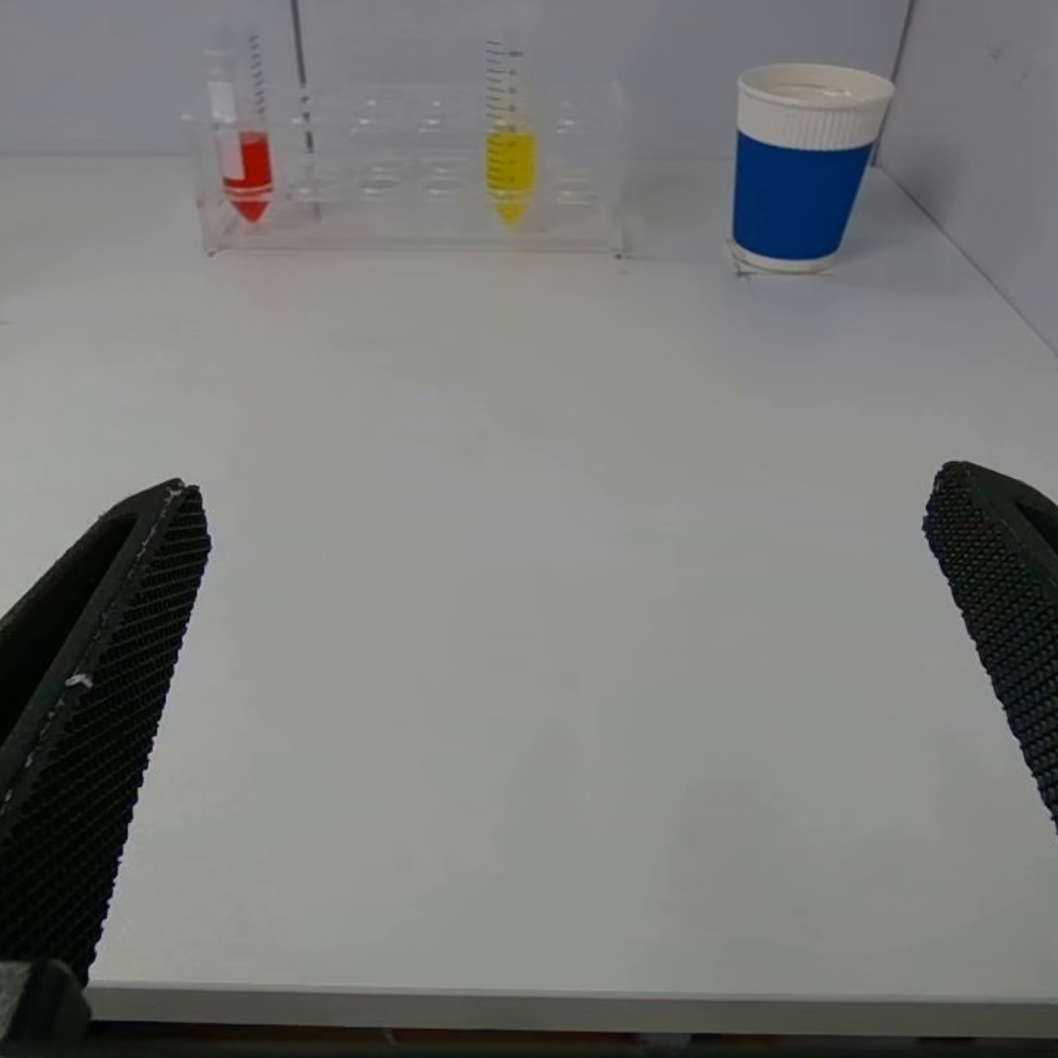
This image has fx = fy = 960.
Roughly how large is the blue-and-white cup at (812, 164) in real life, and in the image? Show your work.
True span: about 10.9 cm
Endpoints: (808, 270), (817, 65)
Span in pixels = sqrt((817 - 808)^2 + (270 - 65)^2) = 205 px
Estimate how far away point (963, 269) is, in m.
0.530
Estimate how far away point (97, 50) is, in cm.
63.9
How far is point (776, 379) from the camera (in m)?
0.432
